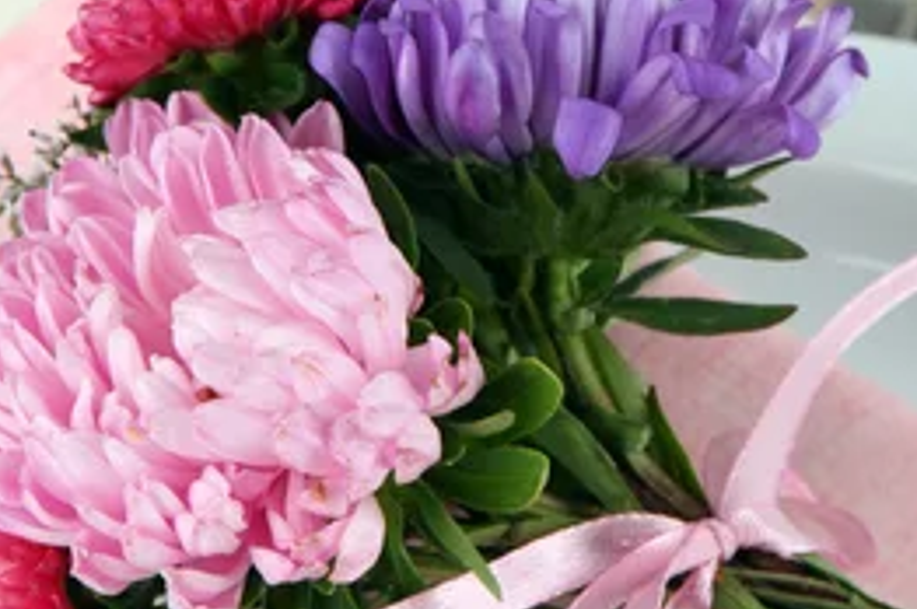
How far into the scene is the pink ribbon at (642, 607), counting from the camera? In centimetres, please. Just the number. 45.1
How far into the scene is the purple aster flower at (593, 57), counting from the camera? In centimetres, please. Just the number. 43.8
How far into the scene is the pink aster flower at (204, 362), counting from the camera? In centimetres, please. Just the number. 41.4
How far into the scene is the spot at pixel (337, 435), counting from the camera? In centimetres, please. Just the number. 41.7
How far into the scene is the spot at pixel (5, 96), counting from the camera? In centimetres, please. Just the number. 52.8
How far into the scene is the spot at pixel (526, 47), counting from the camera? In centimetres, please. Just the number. 43.6
